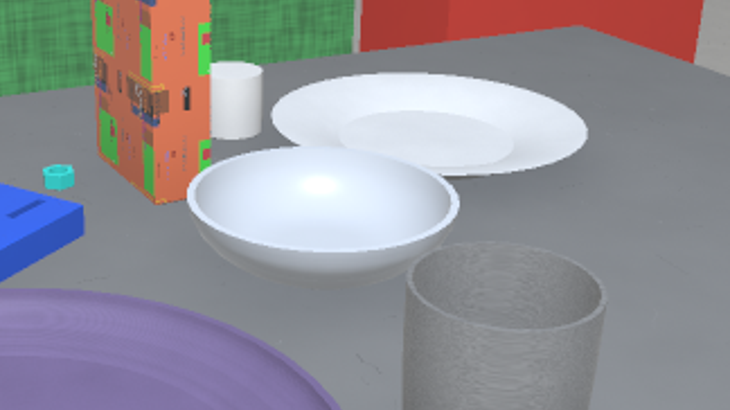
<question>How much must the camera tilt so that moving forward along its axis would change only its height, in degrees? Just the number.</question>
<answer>67</answer>
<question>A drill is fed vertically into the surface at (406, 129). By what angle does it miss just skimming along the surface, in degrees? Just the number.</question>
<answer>90</answer>
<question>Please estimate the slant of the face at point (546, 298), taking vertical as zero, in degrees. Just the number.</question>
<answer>1</answer>
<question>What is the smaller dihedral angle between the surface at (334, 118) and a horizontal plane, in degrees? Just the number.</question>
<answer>25</answer>
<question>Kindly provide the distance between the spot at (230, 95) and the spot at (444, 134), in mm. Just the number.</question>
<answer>108</answer>
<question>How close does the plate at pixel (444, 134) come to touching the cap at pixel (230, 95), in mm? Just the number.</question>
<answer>7</answer>
